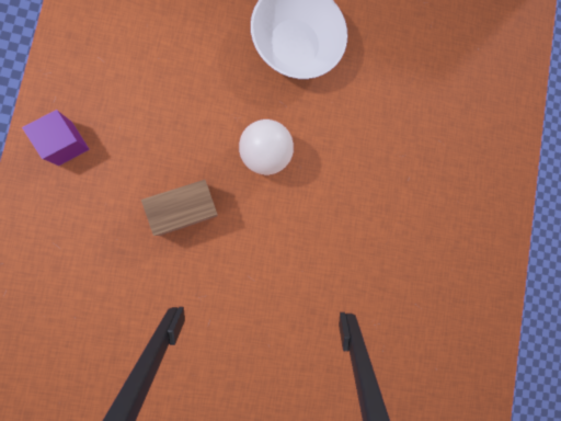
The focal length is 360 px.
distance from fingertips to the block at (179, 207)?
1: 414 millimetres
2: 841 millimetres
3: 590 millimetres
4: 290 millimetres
4
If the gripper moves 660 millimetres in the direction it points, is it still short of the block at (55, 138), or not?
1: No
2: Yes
1
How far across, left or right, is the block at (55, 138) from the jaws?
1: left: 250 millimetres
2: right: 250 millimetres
1
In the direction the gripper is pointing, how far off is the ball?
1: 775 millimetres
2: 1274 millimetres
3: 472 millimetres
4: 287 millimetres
4
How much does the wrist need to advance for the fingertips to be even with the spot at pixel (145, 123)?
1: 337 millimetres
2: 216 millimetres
1
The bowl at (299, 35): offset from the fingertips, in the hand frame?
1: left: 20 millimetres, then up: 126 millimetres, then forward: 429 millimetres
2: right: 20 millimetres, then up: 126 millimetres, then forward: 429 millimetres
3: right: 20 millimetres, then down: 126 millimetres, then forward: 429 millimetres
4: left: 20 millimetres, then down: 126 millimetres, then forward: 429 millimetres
2
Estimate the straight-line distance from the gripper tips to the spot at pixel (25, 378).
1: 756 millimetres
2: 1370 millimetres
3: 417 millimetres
3
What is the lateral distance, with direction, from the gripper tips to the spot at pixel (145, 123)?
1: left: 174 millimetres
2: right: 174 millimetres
1
